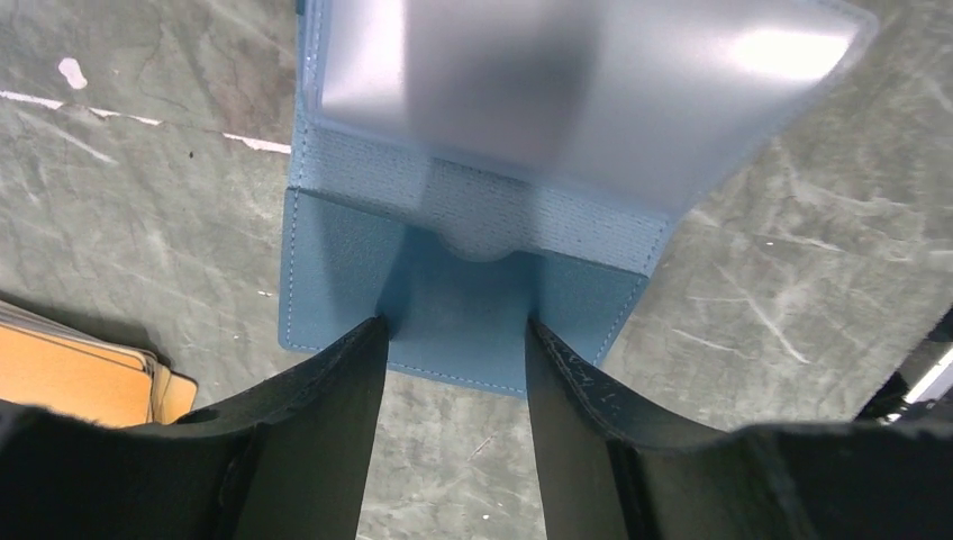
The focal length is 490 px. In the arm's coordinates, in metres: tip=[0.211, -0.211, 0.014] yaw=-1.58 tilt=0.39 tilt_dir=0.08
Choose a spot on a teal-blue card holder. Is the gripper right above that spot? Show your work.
Teal-blue card holder: at (472, 281)
Spot straight below the gripper: (456, 324)
Offset right in the picture ≈ 0.005 m
Offset up in the picture ≈ 0.015 m
Picture right, in the arm's axes = (cos(yaw), sin(yaw)) = (cos(-1.58), sin(-1.58)) = (-0.009, -1.000)
Picture up, in the arm's axes = (-sin(yaw), cos(yaw)) = (1.000, -0.009)
Move = offset right × picture right + offset up × picture up = 0.005 × (-0.009, -1.000) + 0.015 × (1.000, -0.009) = (0.015, -0.005) m
New position = tip + move = (0.211, -0.211) + (0.015, -0.005) = (0.226, -0.216) m
Length of the move = √(0.015² + (-0.005)²) = 0.016 m
Lined up (within 0.02 m)? 0.016 < 0.02, so yes
